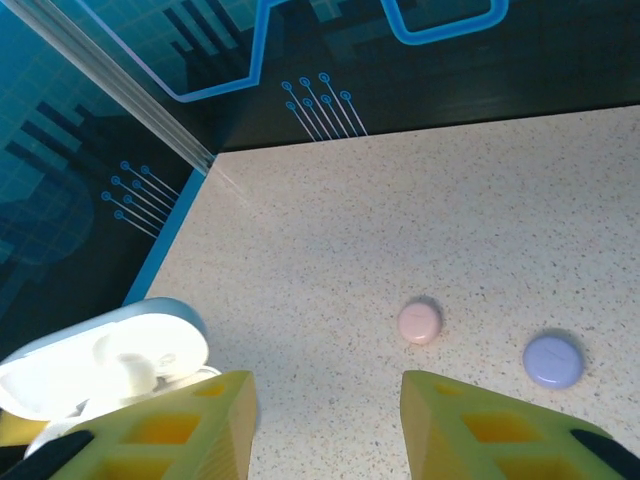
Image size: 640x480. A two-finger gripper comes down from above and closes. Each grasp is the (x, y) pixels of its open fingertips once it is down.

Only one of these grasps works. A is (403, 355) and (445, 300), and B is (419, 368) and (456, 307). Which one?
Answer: A

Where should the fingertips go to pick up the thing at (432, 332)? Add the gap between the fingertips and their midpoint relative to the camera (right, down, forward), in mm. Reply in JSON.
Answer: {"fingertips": [[398, 344], [443, 305]], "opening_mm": 69, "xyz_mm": [116, 94, 454]}

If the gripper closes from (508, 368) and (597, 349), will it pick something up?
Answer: Yes

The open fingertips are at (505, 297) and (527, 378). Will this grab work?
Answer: No

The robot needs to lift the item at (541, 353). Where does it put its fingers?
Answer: [[512, 364], [597, 364]]

